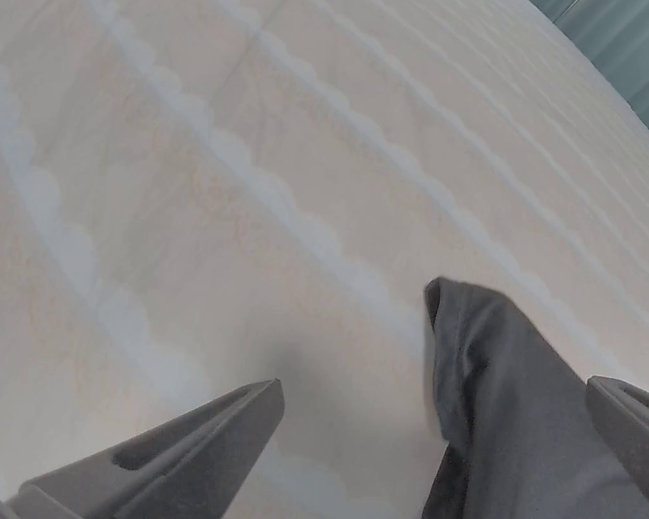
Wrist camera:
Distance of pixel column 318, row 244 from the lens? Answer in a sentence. The camera is 14.7 cm from pixel column 318, row 244.
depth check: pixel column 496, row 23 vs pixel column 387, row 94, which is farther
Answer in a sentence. Pixel column 496, row 23 is the more distant one.
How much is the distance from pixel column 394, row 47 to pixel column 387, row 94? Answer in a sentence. That's roughly 7.0 cm.
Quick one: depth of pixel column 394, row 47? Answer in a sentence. It's roughly 23.7 cm from the lens.
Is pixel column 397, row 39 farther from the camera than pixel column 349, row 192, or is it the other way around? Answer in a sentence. My answer is pixel column 397, row 39.
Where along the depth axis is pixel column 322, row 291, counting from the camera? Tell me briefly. About 13.9 cm from the camera.
